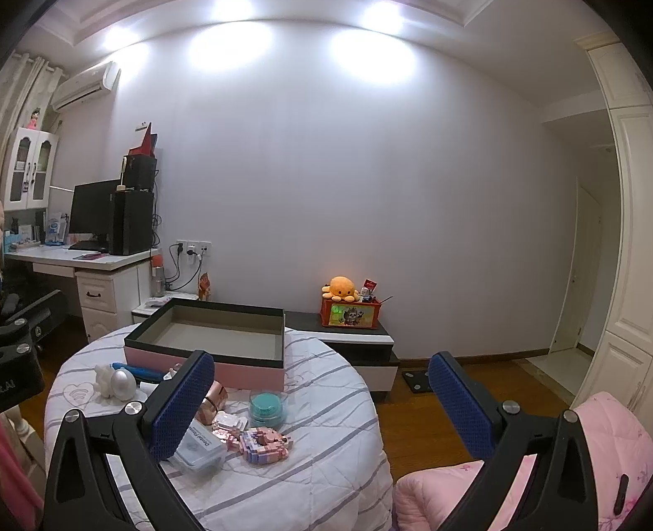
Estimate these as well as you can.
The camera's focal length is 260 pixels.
What distance separates pixel (445,241) from the camera? Give it in metres. No need to be exact. Just the number.
1.6
Need the farther of pixel (160,373) and pixel (340,140) from the camera.
pixel (340,140)
Depth check: is pixel (460,313) in front of pixel (428,104) from the camera's point of view?
No.
Give the depth of pixel (466,269) relative to the camera. Give it in metres. No need to be exact. Just the number.
1.7
From where this photo was taken, how far away is pixel (500,219)? Give it in metres. No need to be exact. Just the number.
1.7
